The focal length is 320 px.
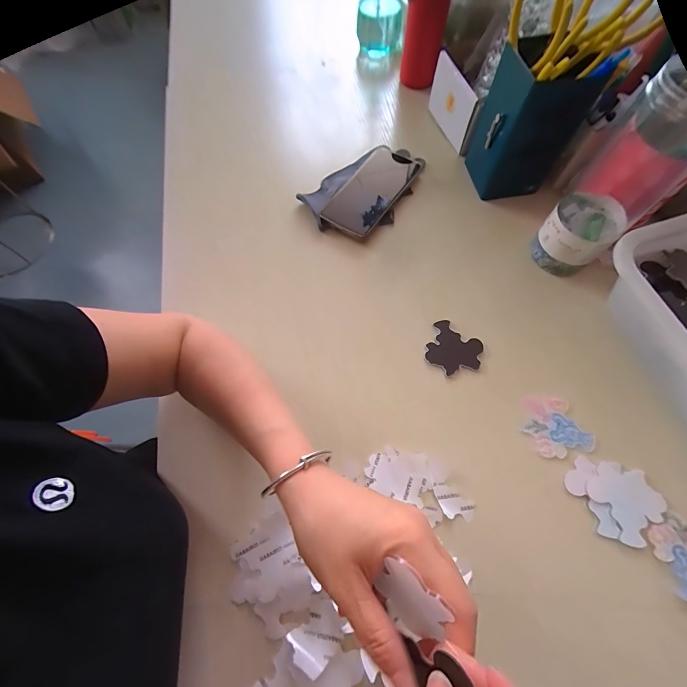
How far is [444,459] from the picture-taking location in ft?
1.073

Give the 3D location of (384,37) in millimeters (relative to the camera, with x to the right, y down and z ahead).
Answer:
(80, -604, 633)

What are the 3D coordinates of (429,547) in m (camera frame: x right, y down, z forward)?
(0.048, 0.113, 0.178)

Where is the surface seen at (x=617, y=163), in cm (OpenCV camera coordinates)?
(31.4, -20.5, 36.7)

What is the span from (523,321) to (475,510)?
224 mm

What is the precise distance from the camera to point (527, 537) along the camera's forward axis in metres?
0.298

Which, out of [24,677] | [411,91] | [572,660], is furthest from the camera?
[411,91]

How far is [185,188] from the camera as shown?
0.631 meters

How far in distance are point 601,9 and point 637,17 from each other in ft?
0.223

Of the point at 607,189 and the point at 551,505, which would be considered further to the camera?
the point at 607,189

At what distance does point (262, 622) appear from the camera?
0.276 metres

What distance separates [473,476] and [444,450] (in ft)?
0.117

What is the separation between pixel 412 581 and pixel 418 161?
0.521 meters

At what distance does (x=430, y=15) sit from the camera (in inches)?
20.64

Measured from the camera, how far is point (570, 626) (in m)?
0.272

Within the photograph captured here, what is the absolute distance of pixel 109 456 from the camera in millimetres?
240

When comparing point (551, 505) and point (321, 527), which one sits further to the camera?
point (551, 505)

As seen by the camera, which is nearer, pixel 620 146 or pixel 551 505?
pixel 551 505

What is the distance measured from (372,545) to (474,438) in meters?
0.201

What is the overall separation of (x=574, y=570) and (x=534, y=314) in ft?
0.856

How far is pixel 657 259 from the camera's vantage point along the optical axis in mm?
369

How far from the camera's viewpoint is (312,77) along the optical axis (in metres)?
0.690

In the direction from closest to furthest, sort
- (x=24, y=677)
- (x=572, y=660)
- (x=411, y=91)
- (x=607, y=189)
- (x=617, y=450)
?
(x=24, y=677) < (x=572, y=660) < (x=617, y=450) < (x=607, y=189) < (x=411, y=91)
